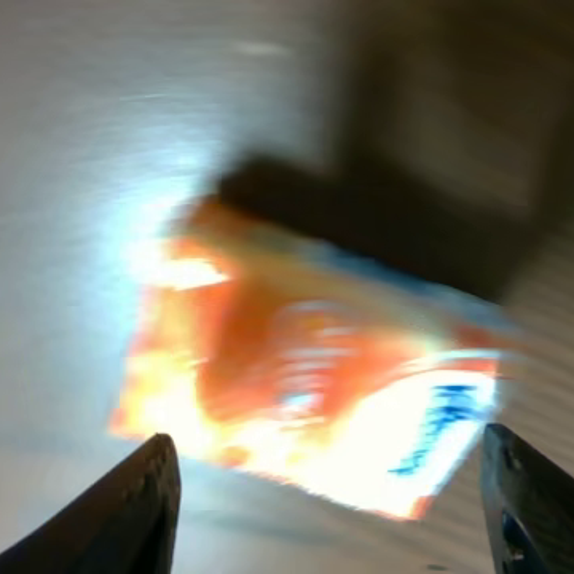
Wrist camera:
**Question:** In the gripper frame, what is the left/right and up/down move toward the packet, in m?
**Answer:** Left 0.001 meters; up 0.015 meters

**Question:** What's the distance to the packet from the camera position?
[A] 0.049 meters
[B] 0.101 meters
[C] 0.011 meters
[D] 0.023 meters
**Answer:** B

